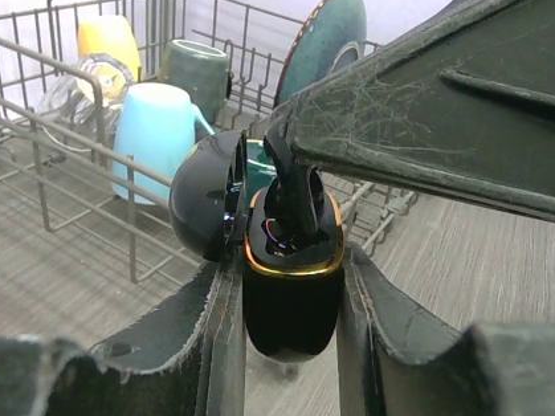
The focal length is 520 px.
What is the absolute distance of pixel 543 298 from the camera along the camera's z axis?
54.5cm

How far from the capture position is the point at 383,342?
0.246 ft

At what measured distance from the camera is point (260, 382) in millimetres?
417

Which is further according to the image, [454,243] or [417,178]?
[454,243]

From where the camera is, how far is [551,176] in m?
0.113

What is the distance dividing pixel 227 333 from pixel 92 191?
552mm

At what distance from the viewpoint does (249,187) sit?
0.125 m

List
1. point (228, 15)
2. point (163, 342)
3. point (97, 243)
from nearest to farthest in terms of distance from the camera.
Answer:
point (163, 342), point (97, 243), point (228, 15)

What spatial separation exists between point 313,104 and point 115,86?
501 mm

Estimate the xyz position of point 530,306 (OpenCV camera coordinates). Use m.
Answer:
(0.264, 0.103, 0.531)

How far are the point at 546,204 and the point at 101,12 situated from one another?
2.426 feet

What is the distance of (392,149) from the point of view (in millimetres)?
106

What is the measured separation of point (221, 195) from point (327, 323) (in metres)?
0.039

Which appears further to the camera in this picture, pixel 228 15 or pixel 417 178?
pixel 228 15

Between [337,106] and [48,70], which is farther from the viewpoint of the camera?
[48,70]

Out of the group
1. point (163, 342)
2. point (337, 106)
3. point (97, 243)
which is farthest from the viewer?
point (97, 243)

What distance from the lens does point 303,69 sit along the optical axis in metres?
0.554

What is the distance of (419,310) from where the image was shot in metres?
0.092

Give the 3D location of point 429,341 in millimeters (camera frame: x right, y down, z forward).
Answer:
(22, 20, 76)

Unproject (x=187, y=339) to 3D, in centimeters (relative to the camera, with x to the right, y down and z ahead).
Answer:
(-1.4, 2.0, 8.0)

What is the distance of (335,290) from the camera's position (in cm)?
11.5

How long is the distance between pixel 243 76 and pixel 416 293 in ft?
1.605

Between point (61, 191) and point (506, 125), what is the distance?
509 millimetres
